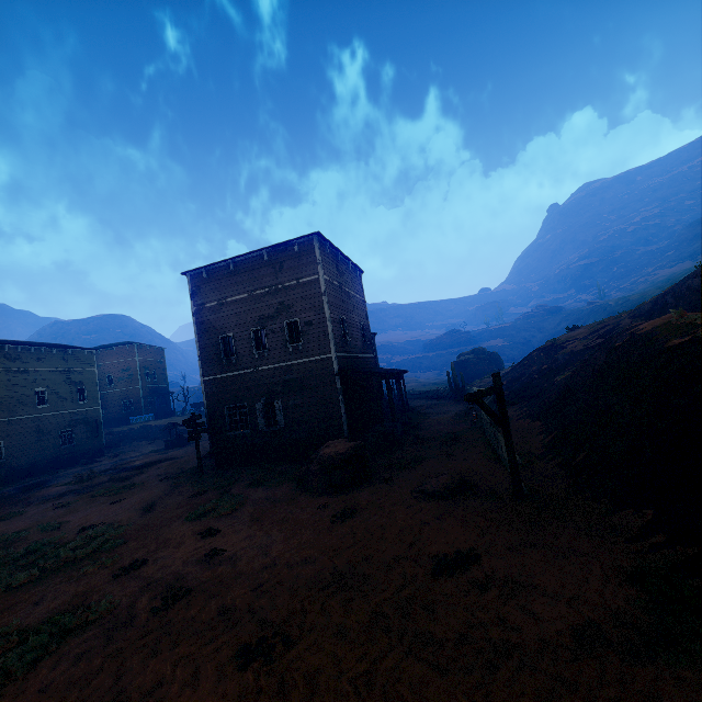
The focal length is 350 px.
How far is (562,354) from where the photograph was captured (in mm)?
25203

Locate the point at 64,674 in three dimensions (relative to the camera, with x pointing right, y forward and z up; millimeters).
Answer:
(-4408, 5395, -4965)

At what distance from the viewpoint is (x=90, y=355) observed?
36.7 m

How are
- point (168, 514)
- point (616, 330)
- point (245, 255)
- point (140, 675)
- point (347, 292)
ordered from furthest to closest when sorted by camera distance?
point (616, 330)
point (347, 292)
point (245, 255)
point (168, 514)
point (140, 675)

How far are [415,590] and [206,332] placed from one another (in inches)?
673

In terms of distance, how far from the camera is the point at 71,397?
33.8 metres

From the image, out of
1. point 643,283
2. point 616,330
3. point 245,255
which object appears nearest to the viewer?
point 245,255

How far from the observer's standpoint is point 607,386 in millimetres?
9867

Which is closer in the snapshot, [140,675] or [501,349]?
[140,675]

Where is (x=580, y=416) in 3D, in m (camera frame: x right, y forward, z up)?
(7.01, 10.70, -1.99)

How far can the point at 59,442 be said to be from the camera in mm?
31906

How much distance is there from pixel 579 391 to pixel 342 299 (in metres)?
12.2

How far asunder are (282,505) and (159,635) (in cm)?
558

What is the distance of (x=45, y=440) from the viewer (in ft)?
101

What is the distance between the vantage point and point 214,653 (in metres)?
5.29

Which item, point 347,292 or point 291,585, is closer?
point 291,585

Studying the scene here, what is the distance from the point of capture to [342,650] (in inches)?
192

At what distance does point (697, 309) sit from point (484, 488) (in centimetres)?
1842

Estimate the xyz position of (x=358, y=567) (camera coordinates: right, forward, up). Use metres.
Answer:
(0.14, 6.95, -4.29)

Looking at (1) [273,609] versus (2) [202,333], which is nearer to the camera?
(1) [273,609]

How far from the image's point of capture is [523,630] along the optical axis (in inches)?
187

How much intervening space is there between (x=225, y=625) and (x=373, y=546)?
3180 millimetres

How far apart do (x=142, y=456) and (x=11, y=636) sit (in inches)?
1055
